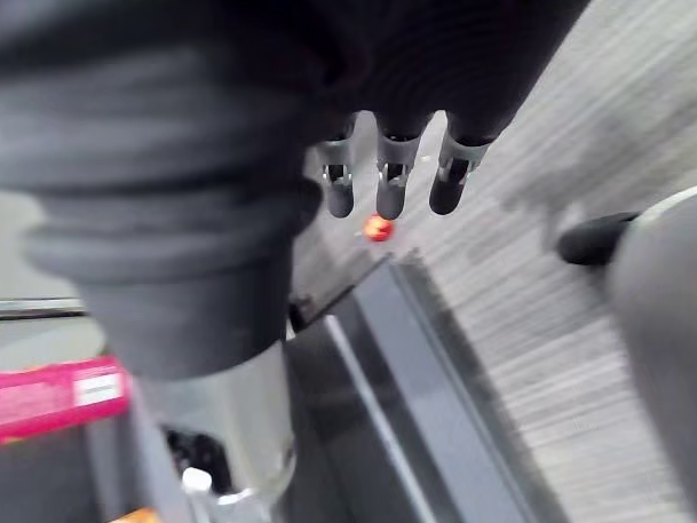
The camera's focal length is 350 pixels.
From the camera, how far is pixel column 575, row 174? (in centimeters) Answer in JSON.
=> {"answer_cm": 55.2}
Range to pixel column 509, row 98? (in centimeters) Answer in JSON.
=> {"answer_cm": 8.5}
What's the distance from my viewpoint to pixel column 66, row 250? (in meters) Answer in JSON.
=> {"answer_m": 0.073}
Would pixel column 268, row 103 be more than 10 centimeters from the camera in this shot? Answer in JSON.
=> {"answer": false}
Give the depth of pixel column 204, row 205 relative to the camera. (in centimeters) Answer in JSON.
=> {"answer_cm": 7.1}
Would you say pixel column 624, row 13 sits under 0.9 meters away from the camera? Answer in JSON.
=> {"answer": true}
